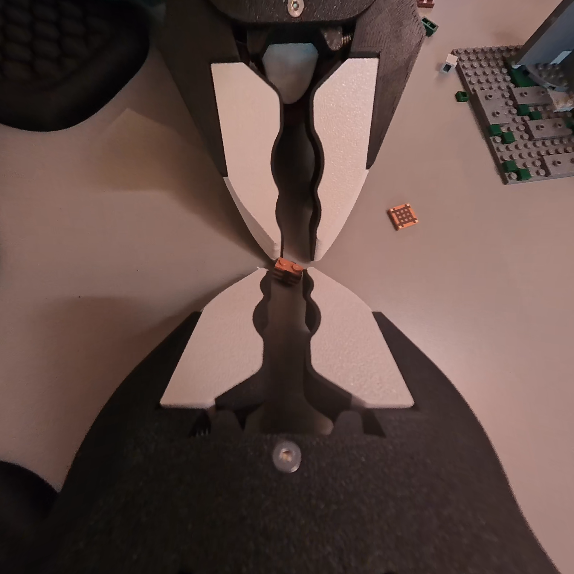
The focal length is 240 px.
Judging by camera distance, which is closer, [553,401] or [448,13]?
[553,401]

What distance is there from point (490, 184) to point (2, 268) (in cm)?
32.7

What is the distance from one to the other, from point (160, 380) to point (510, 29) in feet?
1.264

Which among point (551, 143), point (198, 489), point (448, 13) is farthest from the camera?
point (448, 13)

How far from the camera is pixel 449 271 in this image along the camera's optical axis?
0.533 ft

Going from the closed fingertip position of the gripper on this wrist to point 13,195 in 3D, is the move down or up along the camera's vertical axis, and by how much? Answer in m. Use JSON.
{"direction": "up", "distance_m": 0.048}

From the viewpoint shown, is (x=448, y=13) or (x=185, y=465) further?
(x=448, y=13)

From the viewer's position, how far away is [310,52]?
0.364ft

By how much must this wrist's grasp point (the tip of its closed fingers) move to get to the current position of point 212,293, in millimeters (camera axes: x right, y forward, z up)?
(-46, 2, -12)

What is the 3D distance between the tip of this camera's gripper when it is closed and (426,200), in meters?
0.117

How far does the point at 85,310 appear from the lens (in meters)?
0.138

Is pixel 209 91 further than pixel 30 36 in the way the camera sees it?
No

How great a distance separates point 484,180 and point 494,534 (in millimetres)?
218

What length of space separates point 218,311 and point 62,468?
121mm

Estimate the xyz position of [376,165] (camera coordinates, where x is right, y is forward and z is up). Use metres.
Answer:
(0.066, 0.176, 0.089)

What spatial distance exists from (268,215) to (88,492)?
0.370 feet

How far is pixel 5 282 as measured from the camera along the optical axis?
0.138 meters

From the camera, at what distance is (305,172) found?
0.170 metres

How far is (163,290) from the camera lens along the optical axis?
5.68 inches

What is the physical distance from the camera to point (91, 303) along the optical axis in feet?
0.456

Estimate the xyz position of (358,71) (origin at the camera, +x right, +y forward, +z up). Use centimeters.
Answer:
(2.9, 9.8, 8.8)

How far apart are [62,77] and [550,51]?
35.4cm

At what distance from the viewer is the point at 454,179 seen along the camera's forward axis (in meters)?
0.179

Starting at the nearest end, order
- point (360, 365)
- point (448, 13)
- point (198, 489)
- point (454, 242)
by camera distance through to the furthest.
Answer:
point (198, 489)
point (360, 365)
point (454, 242)
point (448, 13)

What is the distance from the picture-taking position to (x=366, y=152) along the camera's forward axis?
0.112 meters

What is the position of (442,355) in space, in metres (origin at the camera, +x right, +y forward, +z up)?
(0.097, 0.150, -0.043)

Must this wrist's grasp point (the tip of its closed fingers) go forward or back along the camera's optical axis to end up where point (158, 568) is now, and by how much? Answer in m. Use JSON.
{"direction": "back", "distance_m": 0.107}
